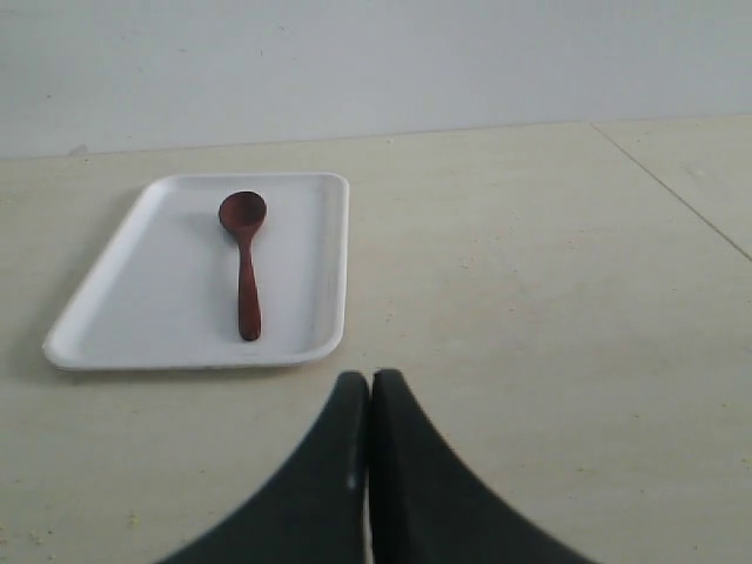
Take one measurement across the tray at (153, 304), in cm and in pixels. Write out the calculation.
Real size ≈ 19.8 cm
Edge pixels: (87, 273), (345, 269)
Apparent size = √((345 − 87)² + (273 − 269)²) = 258 px
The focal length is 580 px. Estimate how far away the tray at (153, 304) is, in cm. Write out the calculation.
Depth = focal length × real size ÷ apparent size = 580 × 19.8 ÷ 258 = 44.5 cm
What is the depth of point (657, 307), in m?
0.420
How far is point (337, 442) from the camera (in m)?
0.087
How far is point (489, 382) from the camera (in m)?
0.362
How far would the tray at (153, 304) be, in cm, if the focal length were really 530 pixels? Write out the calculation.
Depth = focal length × real size ÷ apparent size = 530 × 19.8 ÷ 258 = 40.7 cm
